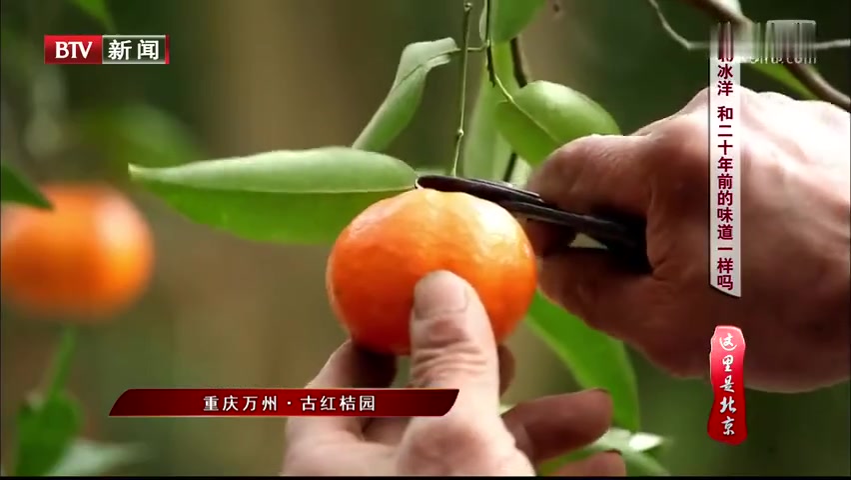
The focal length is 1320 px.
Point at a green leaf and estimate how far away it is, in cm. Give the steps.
Location: (280, 191)
Edge pixels: (134, 179), (412, 187)
Size in the image = sqrt((412 - 134)**2 + (187 - 179)**2) = 278 px
True size ~ 6.8 cm
Depth = focal length * true size / size in the image = 1320 * 6.8 / 278 = 32.3 cm
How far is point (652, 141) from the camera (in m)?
0.325
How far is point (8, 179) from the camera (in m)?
0.333
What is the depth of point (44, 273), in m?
0.401
